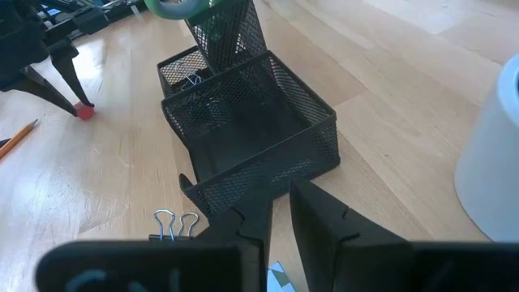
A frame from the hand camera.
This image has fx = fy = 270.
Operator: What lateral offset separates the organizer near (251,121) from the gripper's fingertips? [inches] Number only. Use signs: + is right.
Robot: -0.7
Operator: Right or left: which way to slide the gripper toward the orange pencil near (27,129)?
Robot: left
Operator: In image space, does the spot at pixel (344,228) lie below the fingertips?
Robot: yes
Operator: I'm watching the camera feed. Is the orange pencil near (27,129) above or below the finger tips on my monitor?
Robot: above
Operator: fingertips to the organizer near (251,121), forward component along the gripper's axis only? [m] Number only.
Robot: 0.149
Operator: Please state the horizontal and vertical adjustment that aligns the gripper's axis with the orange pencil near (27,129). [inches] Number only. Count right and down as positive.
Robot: [-13.2, 2.0]
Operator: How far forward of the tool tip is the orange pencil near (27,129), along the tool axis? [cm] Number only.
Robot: 25.7
